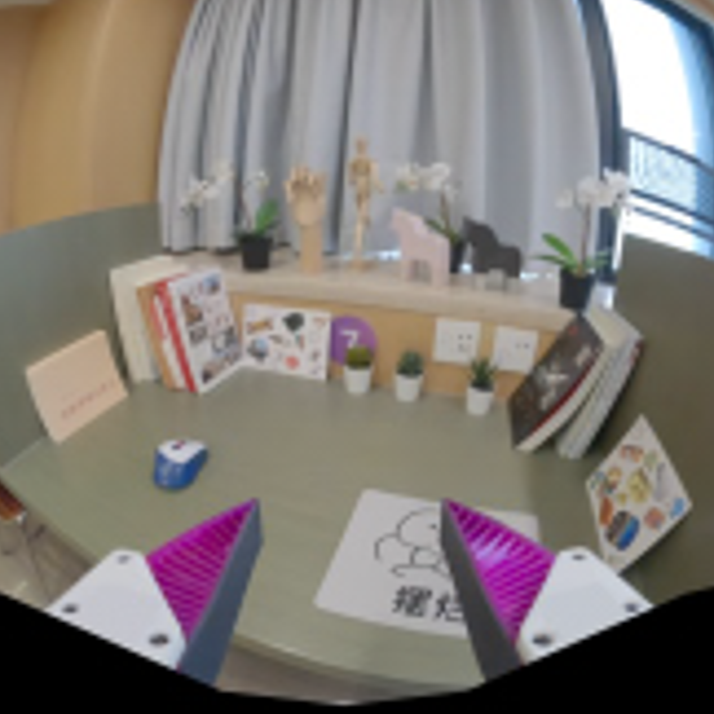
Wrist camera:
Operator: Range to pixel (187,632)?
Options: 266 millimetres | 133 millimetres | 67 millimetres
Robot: 67 millimetres
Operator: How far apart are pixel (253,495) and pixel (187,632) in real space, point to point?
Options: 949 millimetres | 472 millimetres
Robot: 472 millimetres
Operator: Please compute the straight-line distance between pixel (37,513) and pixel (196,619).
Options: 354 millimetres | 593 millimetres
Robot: 593 millimetres
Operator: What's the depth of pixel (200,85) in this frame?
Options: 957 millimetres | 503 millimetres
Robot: 957 millimetres
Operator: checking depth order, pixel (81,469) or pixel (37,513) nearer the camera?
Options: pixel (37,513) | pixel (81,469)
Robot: pixel (37,513)
